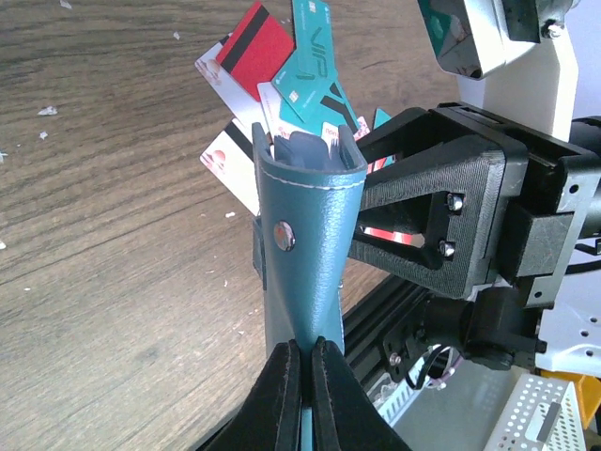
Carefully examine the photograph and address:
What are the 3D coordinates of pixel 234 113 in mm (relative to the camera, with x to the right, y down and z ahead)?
(-62, -103, 328)

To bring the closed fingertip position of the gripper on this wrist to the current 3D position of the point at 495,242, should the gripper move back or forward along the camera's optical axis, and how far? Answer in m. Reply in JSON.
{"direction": "forward", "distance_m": 0.051}

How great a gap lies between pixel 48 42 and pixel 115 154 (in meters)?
0.080

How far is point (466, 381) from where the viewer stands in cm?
58.8

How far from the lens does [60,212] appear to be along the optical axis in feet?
0.790

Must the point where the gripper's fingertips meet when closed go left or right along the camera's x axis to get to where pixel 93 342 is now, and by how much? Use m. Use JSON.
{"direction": "left", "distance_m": 0.146}

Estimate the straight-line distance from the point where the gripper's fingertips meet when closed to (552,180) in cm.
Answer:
10.3

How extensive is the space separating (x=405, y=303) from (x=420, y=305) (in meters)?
0.024

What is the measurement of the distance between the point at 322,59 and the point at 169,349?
323mm

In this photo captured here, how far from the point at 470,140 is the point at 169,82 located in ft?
0.796

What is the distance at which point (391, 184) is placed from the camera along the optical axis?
0.139m

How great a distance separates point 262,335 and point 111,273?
0.475ft

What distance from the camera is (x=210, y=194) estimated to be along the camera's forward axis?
1.022ft

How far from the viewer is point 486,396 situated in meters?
0.632

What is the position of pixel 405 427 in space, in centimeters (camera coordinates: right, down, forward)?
(13.3, 26.2, 47.9)

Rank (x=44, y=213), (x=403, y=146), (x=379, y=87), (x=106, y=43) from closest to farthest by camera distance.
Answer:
(x=403, y=146), (x=44, y=213), (x=106, y=43), (x=379, y=87)

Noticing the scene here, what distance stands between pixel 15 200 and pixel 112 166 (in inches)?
2.42

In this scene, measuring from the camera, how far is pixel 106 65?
10.27 inches

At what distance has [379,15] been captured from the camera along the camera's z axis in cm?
46.8

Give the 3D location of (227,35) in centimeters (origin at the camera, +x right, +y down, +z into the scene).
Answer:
(-6.8, -17.2, 32.5)

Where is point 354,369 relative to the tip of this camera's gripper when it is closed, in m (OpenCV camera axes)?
(0.057, 0.127, 0.325)

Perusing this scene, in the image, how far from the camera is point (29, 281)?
229mm

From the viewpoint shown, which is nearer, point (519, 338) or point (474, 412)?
point (519, 338)

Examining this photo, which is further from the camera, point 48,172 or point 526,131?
point 48,172

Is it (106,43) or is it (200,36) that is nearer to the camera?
(106,43)

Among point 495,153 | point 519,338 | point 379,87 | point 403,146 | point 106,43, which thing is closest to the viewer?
point 495,153

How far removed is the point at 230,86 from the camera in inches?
12.81
